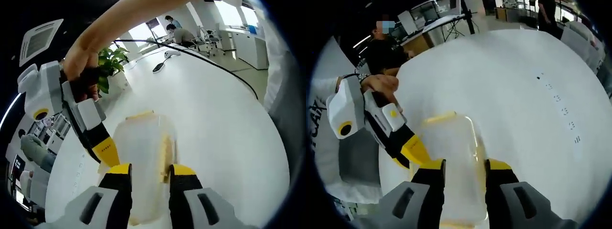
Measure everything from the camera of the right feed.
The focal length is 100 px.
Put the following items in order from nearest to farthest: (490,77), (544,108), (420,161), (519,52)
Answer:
(420,161) → (544,108) → (490,77) → (519,52)

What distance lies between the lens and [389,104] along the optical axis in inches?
3.88

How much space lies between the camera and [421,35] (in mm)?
1254

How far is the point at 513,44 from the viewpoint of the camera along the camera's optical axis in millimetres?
334

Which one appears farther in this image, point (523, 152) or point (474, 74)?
point (474, 74)

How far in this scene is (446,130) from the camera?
23.0 cm

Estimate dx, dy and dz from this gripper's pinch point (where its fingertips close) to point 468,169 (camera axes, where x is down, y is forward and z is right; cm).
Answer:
(5.0, 5.1, -0.1)

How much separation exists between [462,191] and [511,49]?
0.492 metres

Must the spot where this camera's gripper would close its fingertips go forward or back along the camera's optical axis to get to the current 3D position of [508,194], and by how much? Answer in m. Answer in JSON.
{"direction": "back", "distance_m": 0.082}

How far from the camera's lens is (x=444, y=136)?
22.4 cm

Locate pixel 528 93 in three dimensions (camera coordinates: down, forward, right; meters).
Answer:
(-0.058, 0.215, 0.165)

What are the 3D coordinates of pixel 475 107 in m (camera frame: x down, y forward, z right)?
(-0.020, 0.236, 0.030)

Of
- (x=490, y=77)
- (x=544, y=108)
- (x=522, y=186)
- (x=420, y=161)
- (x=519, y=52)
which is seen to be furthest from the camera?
(x=519, y=52)

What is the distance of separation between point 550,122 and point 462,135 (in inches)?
8.11

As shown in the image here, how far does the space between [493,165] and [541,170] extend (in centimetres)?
14.4

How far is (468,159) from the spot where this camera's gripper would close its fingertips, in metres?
0.068

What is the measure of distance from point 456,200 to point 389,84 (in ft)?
0.801

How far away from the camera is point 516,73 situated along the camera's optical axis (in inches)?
9.91

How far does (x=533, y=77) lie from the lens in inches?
9.13

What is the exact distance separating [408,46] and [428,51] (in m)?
1.464

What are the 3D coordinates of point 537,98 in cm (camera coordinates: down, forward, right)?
(-4.3, 20.1, 18.5)

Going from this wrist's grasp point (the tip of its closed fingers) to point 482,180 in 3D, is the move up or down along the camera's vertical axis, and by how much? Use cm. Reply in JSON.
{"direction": "down", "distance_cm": 6.7}

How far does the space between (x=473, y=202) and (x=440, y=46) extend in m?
0.692

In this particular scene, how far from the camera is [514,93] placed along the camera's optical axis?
22.5cm

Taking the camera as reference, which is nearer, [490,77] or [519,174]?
[519,174]

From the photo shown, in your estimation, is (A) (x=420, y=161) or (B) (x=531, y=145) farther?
(B) (x=531, y=145)

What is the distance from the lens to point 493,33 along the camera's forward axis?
1.425 feet
